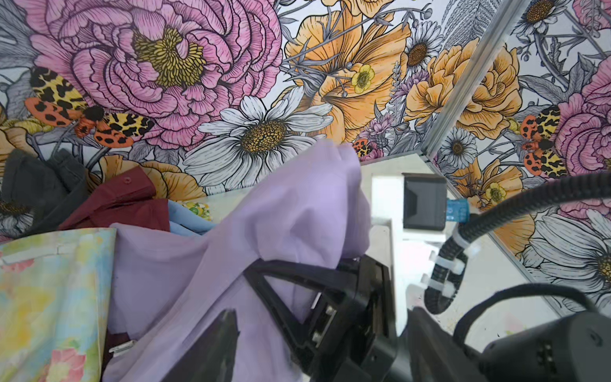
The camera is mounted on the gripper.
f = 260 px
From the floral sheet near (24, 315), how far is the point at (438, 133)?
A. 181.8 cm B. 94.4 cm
B

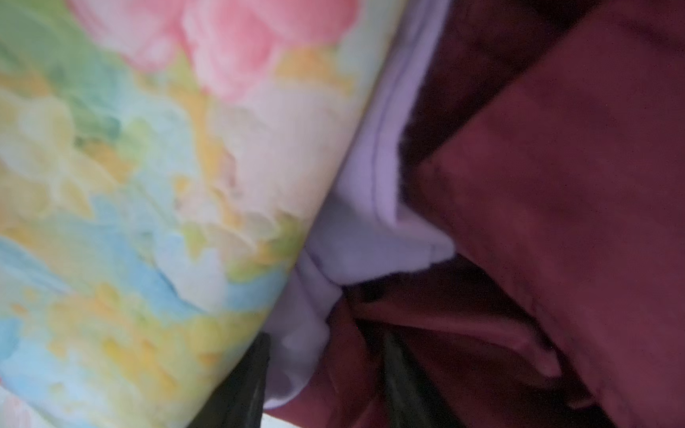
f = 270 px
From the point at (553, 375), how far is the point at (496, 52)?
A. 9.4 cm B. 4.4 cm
A

